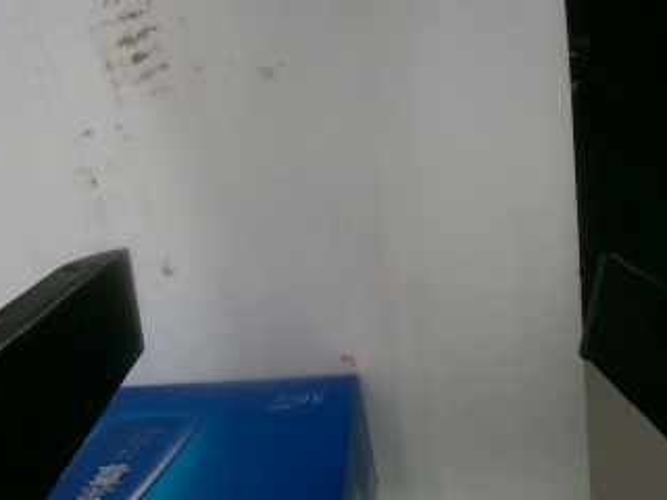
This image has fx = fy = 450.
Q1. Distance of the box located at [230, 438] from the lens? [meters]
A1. 0.252 m

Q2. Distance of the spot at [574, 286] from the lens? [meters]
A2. 0.274 m

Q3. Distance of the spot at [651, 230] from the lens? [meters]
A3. 0.349 m

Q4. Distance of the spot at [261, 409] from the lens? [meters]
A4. 0.277 m

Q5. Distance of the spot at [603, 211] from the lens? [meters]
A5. 0.365 m

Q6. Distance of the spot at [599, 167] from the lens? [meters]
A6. 0.364 m

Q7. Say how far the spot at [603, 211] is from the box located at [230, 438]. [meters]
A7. 0.324 m

